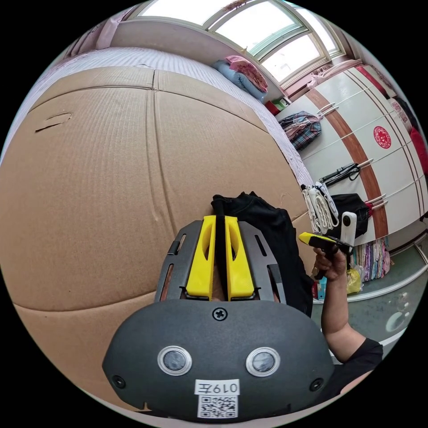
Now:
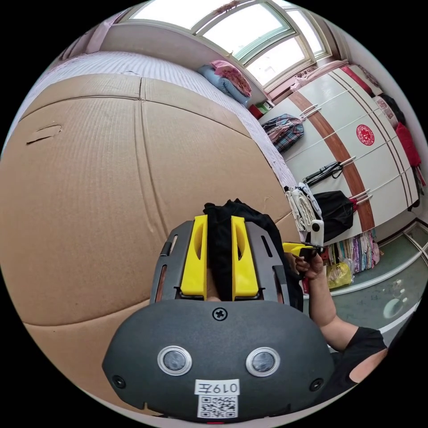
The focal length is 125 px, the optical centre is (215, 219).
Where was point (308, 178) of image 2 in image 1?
[324, 178]
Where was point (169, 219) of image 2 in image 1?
[177, 208]
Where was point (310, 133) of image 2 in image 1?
[327, 131]
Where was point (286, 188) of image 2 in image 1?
[303, 186]
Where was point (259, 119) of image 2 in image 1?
[276, 115]
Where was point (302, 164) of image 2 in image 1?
[319, 163]
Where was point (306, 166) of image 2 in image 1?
[322, 166]
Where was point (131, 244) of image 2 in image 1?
[133, 232]
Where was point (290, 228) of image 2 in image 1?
[306, 227]
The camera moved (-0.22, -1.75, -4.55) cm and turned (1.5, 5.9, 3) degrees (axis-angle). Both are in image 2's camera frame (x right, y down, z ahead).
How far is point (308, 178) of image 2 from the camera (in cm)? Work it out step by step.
Same point in image 1: (324, 178)
Lens distortion: too large to triangulate
Estimated depth: about 317.2 cm
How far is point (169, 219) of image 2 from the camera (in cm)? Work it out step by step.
Same point in image 1: (177, 208)
Lens distortion: small
With the camera's turn undone = (177, 208) rotated by (-1.5, -5.9, -3) degrees = (162, 213)
Shift in x = 162 - 169 = -7 px, too small to triangulate
Estimated depth: about 41.0 cm
